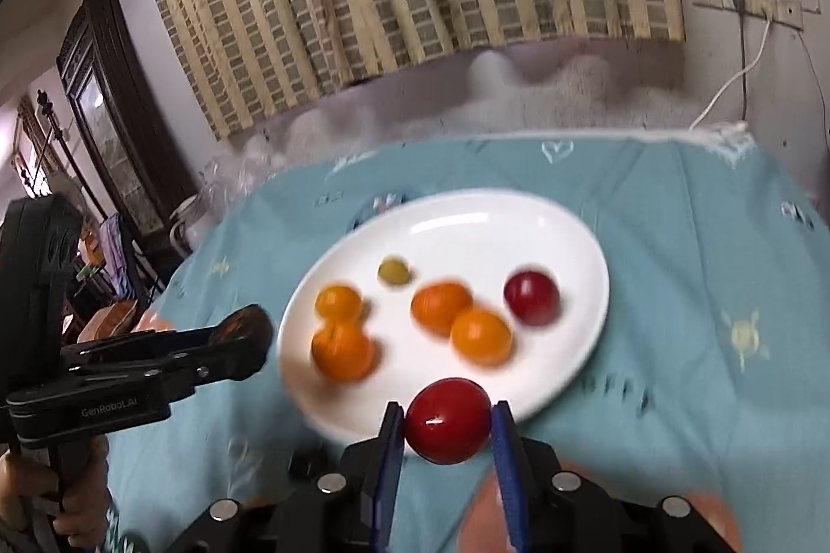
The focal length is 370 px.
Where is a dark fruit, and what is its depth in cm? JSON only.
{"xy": [449, 416], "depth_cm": 11.8}
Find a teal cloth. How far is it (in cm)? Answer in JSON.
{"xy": [743, 321], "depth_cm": 19.3}
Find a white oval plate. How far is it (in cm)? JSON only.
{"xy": [476, 237], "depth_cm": 32.5}
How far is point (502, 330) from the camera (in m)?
0.220
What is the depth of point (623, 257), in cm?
26.2
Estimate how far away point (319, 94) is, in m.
0.808
